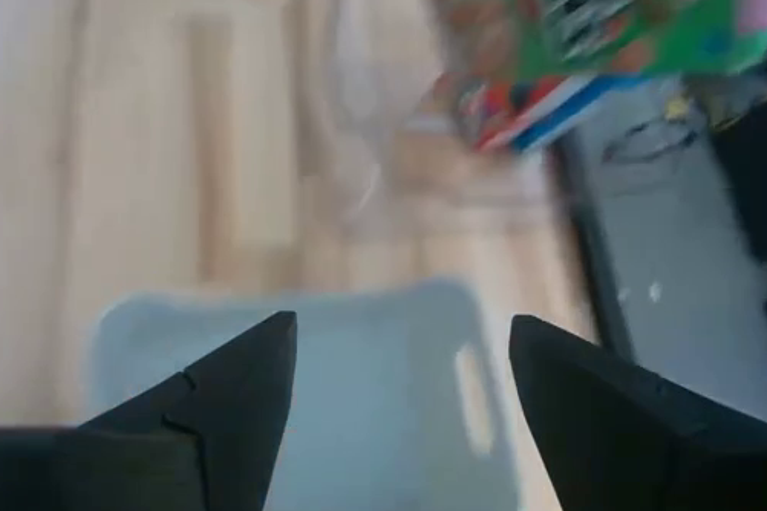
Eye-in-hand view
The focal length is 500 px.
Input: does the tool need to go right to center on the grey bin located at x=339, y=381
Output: no
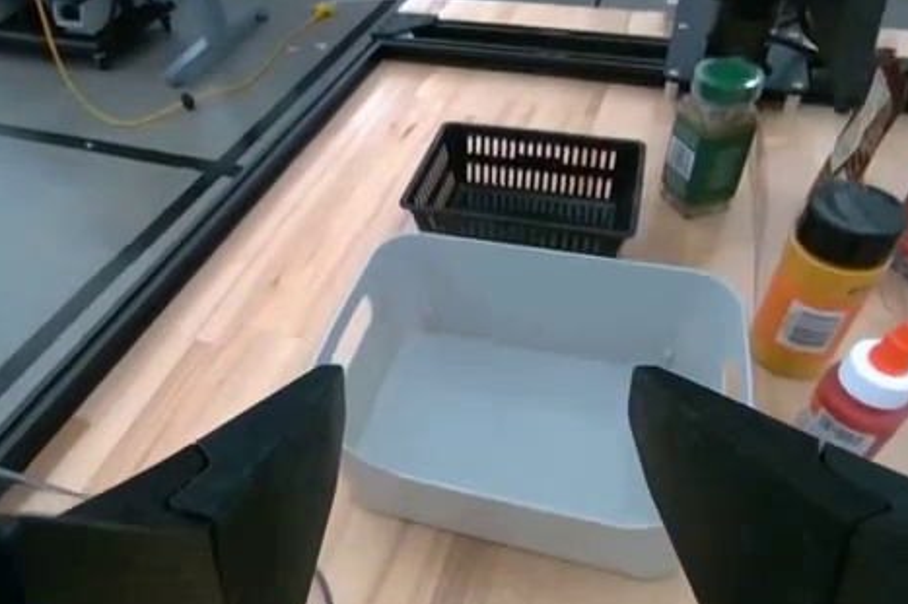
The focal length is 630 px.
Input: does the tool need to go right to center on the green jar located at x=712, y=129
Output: yes
